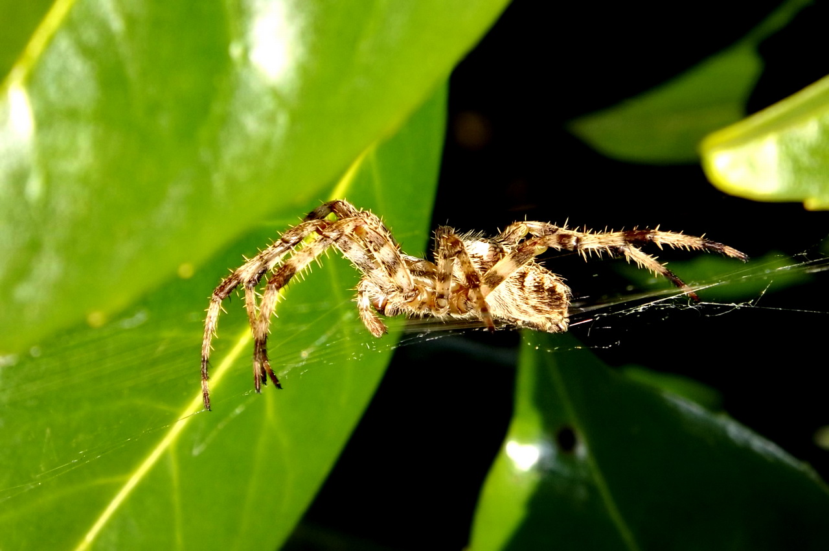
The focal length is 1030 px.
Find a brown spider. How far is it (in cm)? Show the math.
Pixel: (434, 283)
Edges: (214, 291), (736, 249)
Apparent span = sqrt((736 - 214)^2 + (291 - 249)^2) = 524 px
Real span: about 3.0 cm
Distance from the camera = focal length * real span / apparent span = 1030 * 3.0 / 524 = 5.9 cm
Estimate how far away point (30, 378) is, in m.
0.05
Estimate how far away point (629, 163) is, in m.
0.06
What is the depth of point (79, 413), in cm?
5.1
